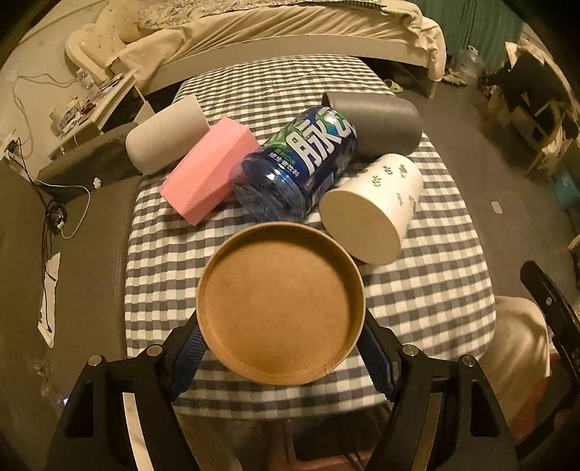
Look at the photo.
Question: Camera-to-pixel (281, 169) range?
Answer: Maybe 14.9cm.

Question: Please report the distance between the lens and pixel (390, 244).
Answer: The camera is 14.1cm from pixel (390, 244).

Question: Which has more distance from the camera: pixel (120, 142) or pixel (423, 149)?
Answer: I'd go with pixel (120, 142).

Question: which one closer to camera, pixel (176, 96) or pixel (147, 215)?
Answer: Pixel (147, 215) is closer.

Question: Estimate how far from the lens pixel (429, 148) is.
Answer: Around 22.5cm.

